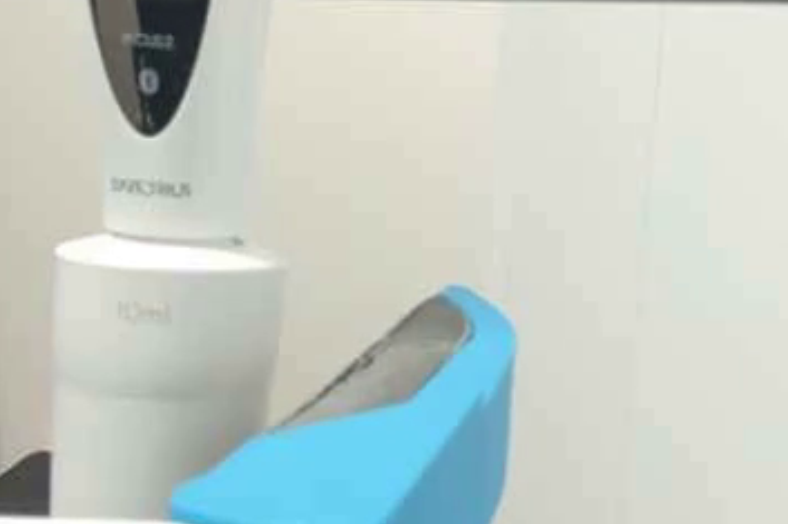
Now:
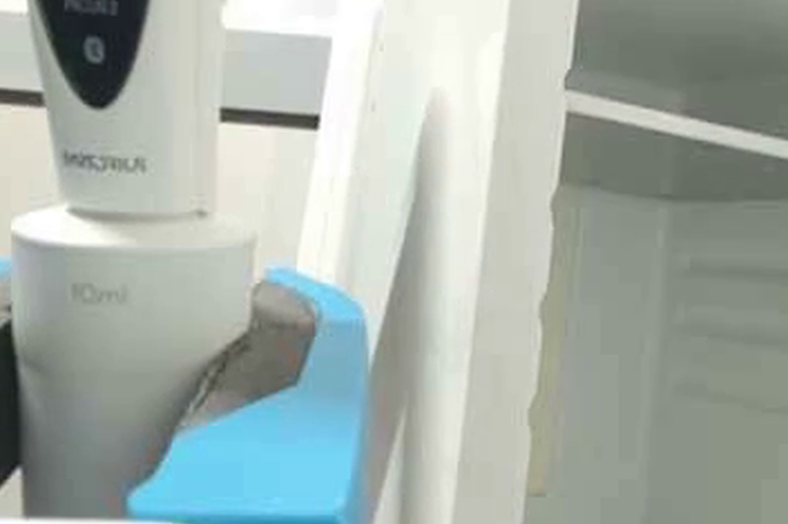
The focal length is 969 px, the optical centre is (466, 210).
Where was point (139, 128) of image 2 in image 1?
moved
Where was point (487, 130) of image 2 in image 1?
out of view
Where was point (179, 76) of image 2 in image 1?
moved
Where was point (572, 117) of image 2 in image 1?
out of view
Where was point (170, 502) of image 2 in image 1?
on the gripper
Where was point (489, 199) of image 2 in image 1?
out of view
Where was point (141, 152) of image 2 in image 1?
moved
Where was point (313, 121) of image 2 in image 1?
out of view
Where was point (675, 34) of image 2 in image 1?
out of view
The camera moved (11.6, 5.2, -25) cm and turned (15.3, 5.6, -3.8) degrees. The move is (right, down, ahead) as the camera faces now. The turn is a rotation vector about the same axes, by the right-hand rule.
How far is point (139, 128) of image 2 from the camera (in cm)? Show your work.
In image 1: it moved, so can't triangulate
Depth ≈ 10.5 cm
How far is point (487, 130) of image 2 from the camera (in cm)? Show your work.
In image 1: out of view, so can't triangulate
Depth ≈ 40.4 cm
